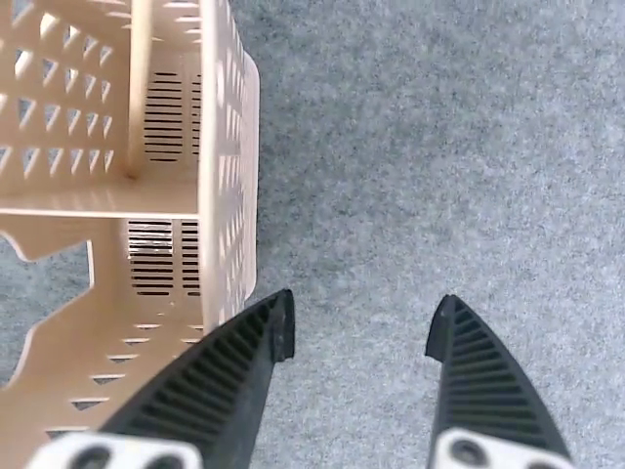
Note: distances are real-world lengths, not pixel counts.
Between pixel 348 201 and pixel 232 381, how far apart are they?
19.6 centimetres

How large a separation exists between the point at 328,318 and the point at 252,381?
197mm

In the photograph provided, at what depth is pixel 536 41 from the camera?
28.7 centimetres

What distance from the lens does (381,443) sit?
0.320 m

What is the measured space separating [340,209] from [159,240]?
112mm

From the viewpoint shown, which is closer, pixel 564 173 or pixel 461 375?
pixel 461 375

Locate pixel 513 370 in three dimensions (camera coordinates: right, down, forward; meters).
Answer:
(0.047, 0.032, 0.102)

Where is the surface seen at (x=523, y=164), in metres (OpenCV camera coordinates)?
(0.146, -0.045, 0.303)

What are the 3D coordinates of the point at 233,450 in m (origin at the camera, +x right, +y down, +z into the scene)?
(-0.015, 0.043, 0.088)

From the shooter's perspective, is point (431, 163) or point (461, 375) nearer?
point (461, 375)

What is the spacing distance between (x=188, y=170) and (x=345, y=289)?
0.408 feet

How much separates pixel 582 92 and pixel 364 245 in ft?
0.594

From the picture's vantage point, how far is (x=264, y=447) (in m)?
0.299

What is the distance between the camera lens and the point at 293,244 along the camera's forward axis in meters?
0.278

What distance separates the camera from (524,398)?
0.305ft

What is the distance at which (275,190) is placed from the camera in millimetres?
270

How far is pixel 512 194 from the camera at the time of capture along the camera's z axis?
30.6 cm

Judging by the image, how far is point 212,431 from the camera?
82mm

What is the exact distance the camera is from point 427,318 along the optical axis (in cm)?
31.0

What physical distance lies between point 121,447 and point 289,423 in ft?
0.809

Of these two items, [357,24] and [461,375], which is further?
[357,24]
